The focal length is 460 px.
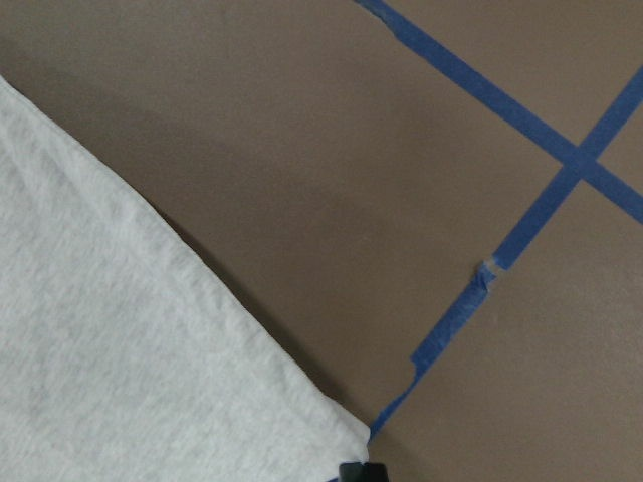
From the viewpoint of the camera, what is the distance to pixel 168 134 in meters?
0.22

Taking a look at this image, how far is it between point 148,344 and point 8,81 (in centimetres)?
14.8

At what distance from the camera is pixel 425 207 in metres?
0.22

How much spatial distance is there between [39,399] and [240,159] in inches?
5.99

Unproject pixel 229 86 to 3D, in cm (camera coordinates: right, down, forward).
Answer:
(-4.5, -7.3, 22.2)

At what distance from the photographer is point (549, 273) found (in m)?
0.21

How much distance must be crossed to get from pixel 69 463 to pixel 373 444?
0.480 ft

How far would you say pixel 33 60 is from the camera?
0.749 feet

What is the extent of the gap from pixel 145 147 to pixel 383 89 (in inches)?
4.62

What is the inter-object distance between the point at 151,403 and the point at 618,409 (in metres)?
0.22

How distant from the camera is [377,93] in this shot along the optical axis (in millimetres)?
218

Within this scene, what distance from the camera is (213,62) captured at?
223mm

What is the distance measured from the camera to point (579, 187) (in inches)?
8.35

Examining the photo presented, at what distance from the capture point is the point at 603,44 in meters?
0.21

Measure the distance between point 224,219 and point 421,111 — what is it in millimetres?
106

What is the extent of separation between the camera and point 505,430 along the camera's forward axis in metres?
0.21

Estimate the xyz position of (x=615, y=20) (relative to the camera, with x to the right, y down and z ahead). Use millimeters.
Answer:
(134, -100, 211)

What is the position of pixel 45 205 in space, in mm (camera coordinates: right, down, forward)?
(-136, -17, 227)
